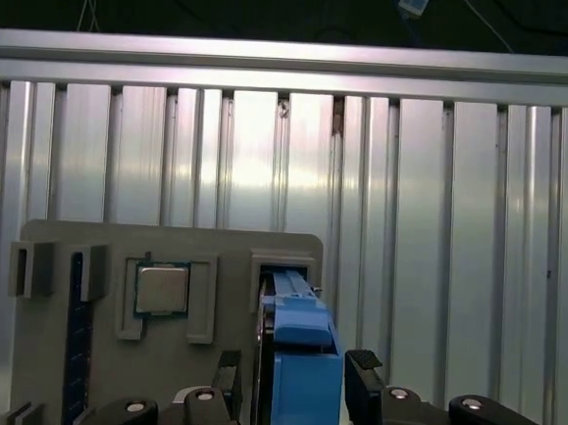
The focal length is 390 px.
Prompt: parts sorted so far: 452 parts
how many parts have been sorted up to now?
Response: 452 parts have been sorted so far.

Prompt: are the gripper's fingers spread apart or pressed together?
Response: they're spread apart, with a gap between them.

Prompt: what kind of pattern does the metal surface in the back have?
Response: it has long straight grooves running up and down.

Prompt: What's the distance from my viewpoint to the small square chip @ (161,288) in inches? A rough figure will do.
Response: 10 inches

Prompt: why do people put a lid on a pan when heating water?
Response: it keeps the heat in so the water boils faster.

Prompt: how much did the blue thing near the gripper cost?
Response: can't tell from the photo

